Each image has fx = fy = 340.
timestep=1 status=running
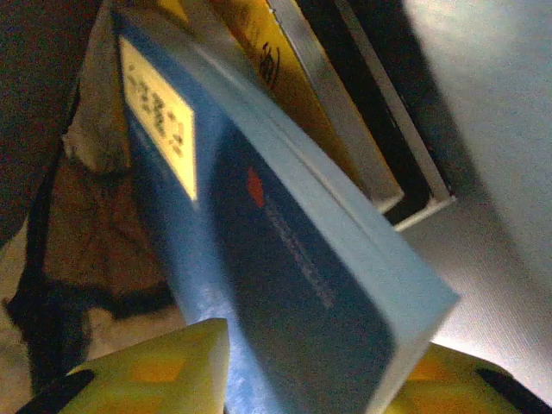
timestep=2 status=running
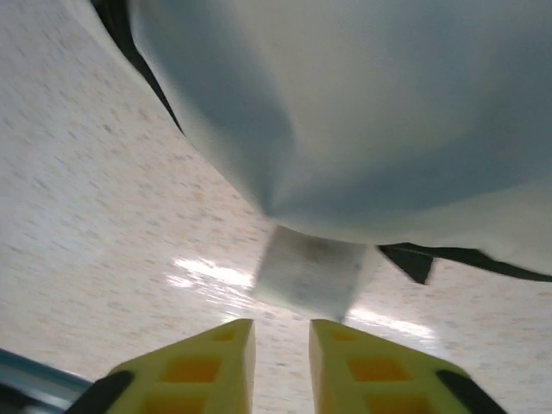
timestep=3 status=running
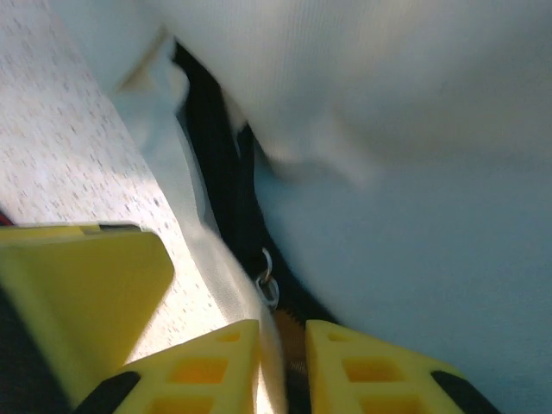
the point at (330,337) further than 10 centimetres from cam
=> No
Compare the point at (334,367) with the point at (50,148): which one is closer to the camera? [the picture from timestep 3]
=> The point at (334,367)
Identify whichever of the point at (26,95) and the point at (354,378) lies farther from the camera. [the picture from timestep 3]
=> The point at (26,95)
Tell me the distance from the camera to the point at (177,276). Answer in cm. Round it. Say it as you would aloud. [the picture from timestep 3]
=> Twenty-three centimetres
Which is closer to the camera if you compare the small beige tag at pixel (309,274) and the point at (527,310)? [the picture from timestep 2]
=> The small beige tag at pixel (309,274)
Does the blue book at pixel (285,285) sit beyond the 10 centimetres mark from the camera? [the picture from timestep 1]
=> No
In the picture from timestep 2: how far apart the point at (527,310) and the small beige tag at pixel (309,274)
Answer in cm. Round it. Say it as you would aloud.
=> Thirteen centimetres
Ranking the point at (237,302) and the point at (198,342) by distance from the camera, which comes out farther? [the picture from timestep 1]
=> The point at (237,302)
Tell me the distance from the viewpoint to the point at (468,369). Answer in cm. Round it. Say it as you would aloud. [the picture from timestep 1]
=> Six centimetres
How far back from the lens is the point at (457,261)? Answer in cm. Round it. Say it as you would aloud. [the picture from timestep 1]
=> Thirteen centimetres
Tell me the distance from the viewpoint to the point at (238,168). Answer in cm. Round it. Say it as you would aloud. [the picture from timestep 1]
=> Eight centimetres
